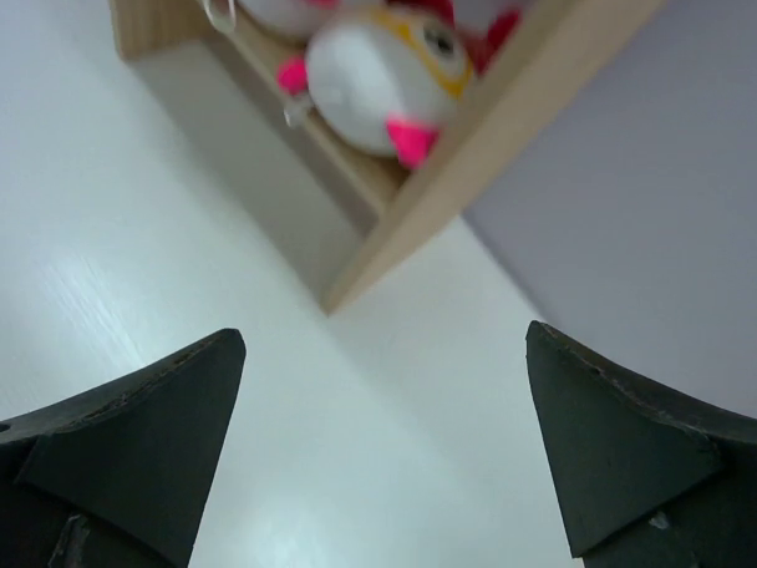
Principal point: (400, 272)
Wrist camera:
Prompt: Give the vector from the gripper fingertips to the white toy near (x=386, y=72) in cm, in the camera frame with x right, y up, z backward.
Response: -0.3, 13.9, -14.5

